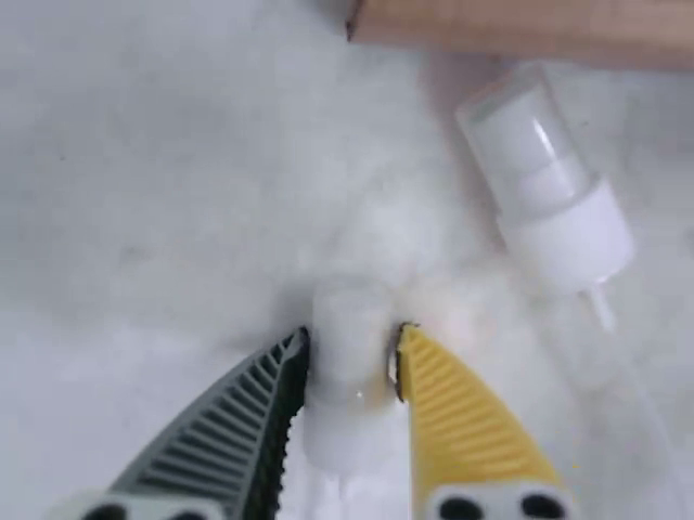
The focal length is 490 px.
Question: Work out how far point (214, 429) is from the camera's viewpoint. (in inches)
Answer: 3.7in

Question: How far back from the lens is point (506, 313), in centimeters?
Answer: 14.5cm

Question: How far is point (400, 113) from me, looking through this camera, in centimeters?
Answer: 12.5cm

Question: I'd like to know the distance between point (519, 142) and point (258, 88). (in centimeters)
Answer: 6.5cm

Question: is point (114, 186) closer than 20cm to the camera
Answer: yes

